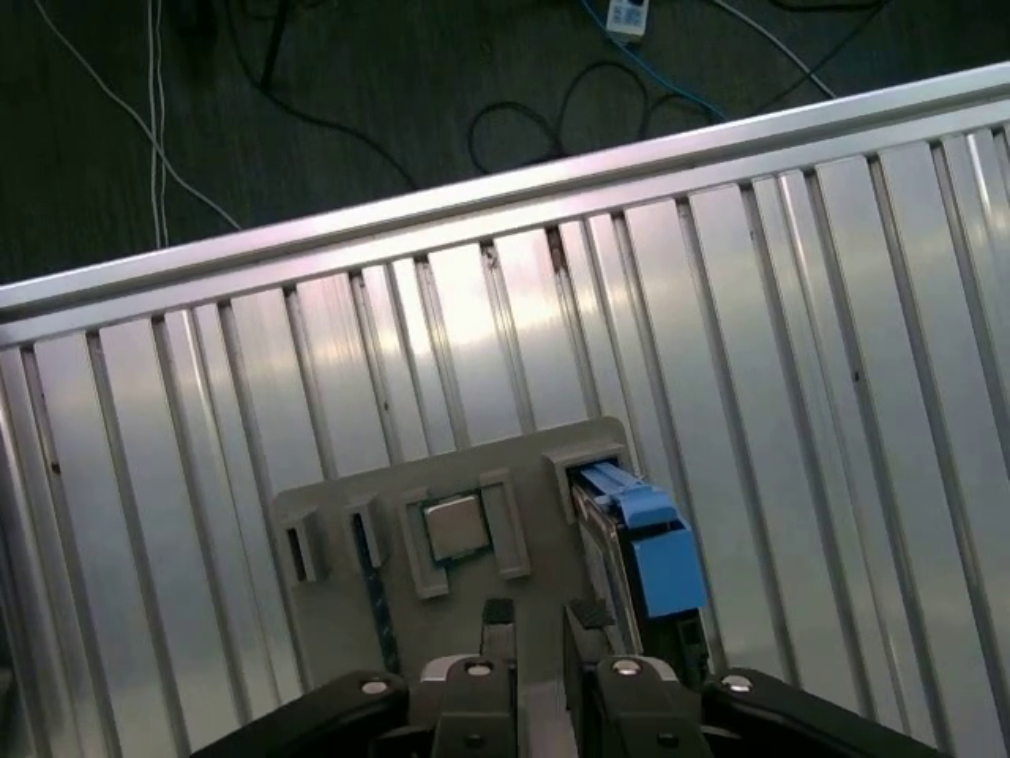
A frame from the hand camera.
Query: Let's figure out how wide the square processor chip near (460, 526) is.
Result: 3.2 cm
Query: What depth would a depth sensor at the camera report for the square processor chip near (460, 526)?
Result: 35.1 cm
